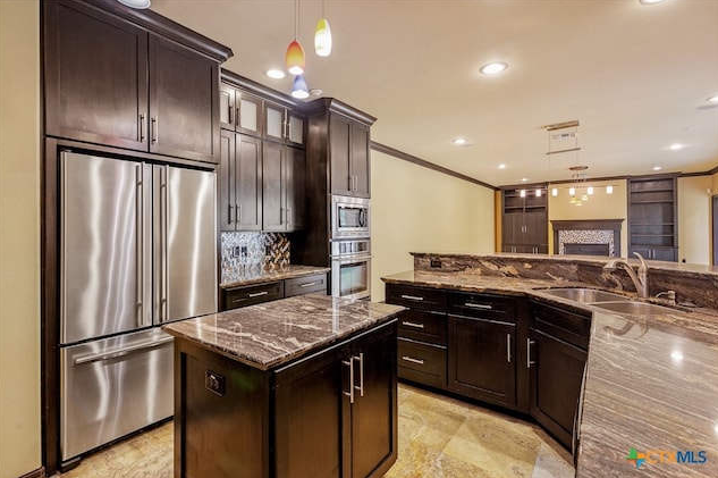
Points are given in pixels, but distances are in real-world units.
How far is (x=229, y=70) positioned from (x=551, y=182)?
8609 mm

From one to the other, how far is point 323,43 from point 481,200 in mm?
8707

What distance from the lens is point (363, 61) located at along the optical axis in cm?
270

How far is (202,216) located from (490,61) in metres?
2.50

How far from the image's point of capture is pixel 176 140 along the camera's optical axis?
244 centimetres

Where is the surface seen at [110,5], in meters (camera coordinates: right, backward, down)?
(-1.49, -2.08, -1.40)

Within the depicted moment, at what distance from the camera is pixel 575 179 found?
846 cm

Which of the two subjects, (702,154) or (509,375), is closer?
(509,375)

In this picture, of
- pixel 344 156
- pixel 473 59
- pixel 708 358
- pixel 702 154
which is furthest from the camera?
pixel 702 154

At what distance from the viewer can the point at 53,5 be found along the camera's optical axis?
1.89m

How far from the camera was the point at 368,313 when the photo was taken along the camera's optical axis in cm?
178

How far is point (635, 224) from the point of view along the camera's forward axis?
8.36 metres

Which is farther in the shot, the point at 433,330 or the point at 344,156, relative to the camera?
the point at 344,156

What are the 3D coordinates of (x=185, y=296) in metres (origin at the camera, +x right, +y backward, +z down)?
(-1.24, -2.48, 0.41)

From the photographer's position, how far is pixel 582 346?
1.98 meters

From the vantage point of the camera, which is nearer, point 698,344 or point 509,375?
point 698,344

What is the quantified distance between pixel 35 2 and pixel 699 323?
3729mm

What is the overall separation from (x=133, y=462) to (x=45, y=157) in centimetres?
180

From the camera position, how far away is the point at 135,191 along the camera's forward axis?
2.21 m

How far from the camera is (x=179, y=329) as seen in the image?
4.98 feet

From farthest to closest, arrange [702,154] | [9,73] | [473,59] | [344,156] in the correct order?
[702,154], [344,156], [473,59], [9,73]

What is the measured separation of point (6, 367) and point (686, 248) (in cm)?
1106

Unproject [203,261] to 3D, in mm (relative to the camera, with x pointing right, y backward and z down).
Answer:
(-1158, -2582, 169)
